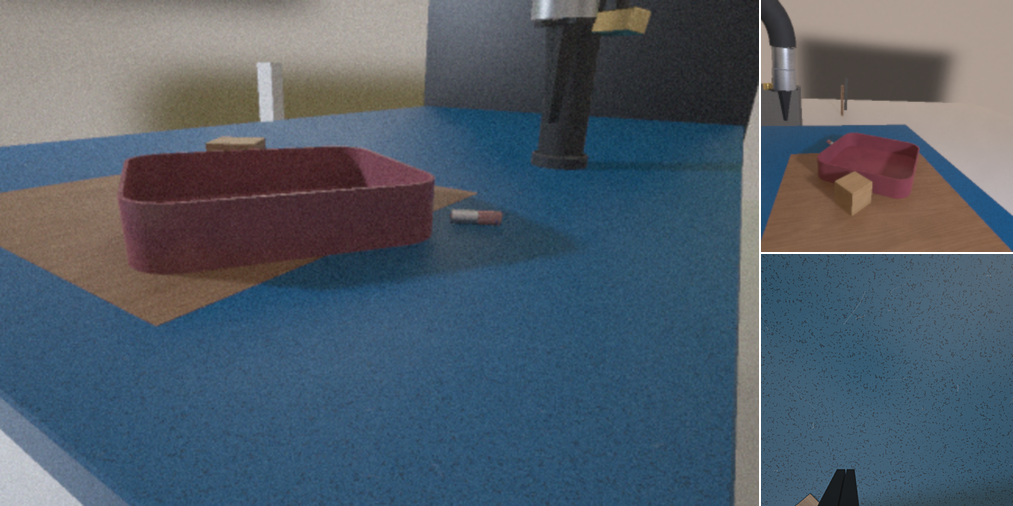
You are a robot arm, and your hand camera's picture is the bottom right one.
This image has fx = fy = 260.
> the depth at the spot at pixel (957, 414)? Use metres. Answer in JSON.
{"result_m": 0.194}
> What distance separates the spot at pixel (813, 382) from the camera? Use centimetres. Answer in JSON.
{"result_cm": 18.6}
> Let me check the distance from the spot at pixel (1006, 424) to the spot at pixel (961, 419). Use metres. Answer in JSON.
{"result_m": 0.034}
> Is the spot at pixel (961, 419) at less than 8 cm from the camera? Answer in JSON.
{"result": false}
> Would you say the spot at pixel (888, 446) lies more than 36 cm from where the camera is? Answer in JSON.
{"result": false}
